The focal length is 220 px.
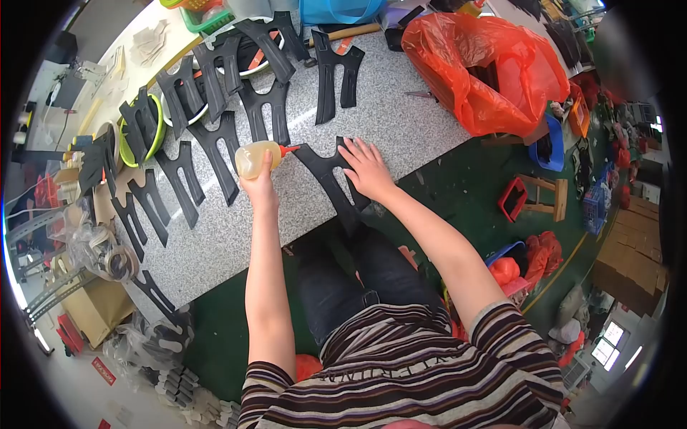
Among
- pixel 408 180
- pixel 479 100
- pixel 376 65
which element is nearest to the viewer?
pixel 479 100

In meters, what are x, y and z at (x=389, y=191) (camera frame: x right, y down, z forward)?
(0.104, -0.058, 0.470)

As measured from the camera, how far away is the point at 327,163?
53.1 centimetres

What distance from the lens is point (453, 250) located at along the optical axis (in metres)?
0.337

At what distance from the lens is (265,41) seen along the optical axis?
377mm

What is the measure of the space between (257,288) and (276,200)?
0.594ft

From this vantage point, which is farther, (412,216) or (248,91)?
(248,91)

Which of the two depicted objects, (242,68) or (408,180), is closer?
(242,68)

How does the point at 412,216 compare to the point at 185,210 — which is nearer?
the point at 412,216

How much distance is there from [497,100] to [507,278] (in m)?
1.439

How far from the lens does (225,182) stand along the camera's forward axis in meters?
0.515

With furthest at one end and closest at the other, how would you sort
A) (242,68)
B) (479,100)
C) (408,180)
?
(408,180) > (242,68) > (479,100)

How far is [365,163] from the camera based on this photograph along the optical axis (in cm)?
50.0

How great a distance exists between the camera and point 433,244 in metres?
0.369

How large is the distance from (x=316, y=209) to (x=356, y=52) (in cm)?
44.5

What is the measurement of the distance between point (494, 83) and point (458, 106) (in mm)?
299

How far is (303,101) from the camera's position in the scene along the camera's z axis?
492 mm

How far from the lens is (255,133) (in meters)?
0.495

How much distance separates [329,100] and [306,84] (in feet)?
0.249

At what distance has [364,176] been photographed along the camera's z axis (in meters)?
0.494

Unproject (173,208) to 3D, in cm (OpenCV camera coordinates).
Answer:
(-50.4, -2.9, 51.5)

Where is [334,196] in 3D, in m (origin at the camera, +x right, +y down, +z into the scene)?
(-0.018, -0.054, 0.550)

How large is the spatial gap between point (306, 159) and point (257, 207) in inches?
7.41
